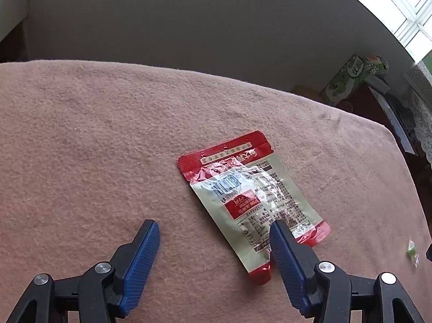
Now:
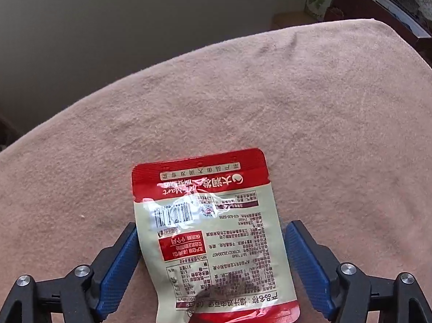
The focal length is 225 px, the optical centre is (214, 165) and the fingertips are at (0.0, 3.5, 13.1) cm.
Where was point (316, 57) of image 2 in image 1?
[349, 136]
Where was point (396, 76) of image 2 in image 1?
[388, 169]
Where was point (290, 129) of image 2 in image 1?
[332, 171]
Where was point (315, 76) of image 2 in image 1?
[348, 148]
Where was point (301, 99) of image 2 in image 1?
[339, 158]
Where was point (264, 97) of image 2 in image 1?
[322, 146]
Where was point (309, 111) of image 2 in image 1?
[342, 167]
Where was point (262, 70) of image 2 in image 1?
[321, 129]
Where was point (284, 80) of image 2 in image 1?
[332, 142]
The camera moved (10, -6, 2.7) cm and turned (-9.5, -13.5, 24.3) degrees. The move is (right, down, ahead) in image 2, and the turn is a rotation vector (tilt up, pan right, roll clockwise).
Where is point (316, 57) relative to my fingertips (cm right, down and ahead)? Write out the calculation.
Match in image 1: (349, 136)
Lens distortion: too large to triangulate
Estimated depth ≈ 17.2 cm
Right of the camera ≈ 9.3 cm
Down from the camera ≈ -9.8 cm
From the fingertips = (right, down, depth) - fingertips = (9.3, -9.8, 17.2) - (0.0, 3.5, 13.1) = (9.3, -13.3, 4.1) cm
Would closing now pinch that exact spot? no
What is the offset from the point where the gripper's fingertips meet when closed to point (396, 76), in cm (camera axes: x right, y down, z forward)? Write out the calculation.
Match in image 1: (388, 169)
Lens distortion: too large to triangulate
Estimated depth ≈ 16.5 cm
Right of the camera ≈ 19.3 cm
Down from the camera ≈ -9.6 cm
From the fingertips = (right, down, depth) - fingertips = (19.3, -9.6, 16.5) - (0.0, 3.5, 13.1) = (19.3, -13.1, 3.4) cm
Would closing now pinch that exact spot? no
